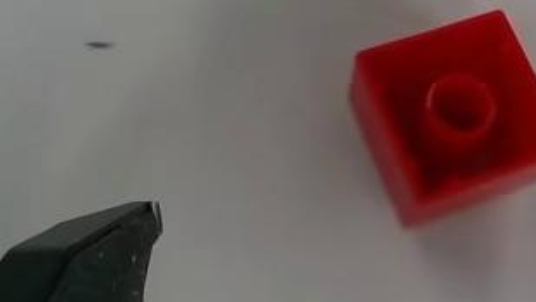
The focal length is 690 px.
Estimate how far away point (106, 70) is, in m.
0.149
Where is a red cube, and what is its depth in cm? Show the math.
Pixel: (462, 127)
Edge pixels: (422, 33), (491, 194)
Apparent size = sqrt((491 - 422)^2 + (194 - 33)^2) = 175 px
Real size: about 3.4 cm
Distance from the camera = focal length * real size / apparent size = 690 * 3.4 / 175 = 13.4 cm
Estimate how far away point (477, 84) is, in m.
0.132
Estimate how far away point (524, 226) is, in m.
0.142
